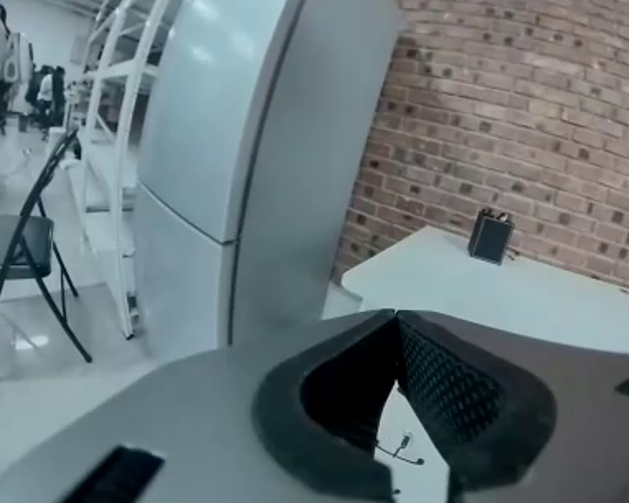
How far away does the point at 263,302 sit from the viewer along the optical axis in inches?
29.07

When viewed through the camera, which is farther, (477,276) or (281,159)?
(281,159)

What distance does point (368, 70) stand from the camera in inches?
25.36

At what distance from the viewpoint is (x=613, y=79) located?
0.31m

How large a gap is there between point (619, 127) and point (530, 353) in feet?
3.38

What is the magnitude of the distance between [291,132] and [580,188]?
2.991 feet

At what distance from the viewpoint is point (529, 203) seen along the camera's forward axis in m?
0.61

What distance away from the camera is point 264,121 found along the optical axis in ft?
1.55

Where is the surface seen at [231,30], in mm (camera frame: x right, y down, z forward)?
(-211, -445, 415)

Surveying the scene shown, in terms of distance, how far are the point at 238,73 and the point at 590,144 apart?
1038mm

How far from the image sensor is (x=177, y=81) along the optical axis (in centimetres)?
55.0

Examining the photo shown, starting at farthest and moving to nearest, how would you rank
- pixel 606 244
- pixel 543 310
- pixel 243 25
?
1. pixel 606 244
2. pixel 243 25
3. pixel 543 310

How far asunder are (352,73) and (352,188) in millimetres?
413

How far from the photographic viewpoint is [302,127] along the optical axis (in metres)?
0.56

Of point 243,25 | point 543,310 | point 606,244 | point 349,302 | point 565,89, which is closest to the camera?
point 543,310

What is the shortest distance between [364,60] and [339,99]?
16.9 cm

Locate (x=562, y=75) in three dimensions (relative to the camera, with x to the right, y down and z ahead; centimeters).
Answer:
(79.5, -55.7, 41.8)

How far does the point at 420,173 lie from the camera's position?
2.674 feet

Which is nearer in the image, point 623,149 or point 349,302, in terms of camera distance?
point 623,149

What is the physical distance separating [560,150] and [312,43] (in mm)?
830

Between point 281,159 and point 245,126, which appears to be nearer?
point 245,126

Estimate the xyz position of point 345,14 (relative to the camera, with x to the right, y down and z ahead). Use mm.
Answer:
(38, -587, 453)

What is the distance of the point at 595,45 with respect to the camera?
0.981 feet
